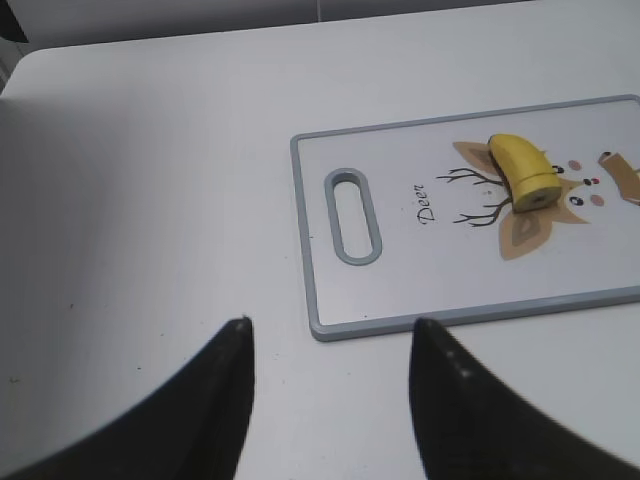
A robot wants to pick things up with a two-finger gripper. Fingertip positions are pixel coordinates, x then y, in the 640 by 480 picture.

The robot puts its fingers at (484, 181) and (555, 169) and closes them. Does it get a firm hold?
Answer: Yes

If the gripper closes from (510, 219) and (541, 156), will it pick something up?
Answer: Yes

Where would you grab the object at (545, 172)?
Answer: [[467, 163], [535, 144]]

